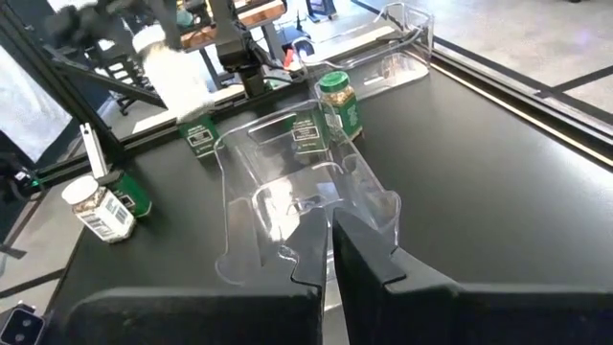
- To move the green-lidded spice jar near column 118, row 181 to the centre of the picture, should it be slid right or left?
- right
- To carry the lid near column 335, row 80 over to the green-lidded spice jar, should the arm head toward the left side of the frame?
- yes
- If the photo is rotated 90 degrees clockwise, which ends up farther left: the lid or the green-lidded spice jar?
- the green-lidded spice jar
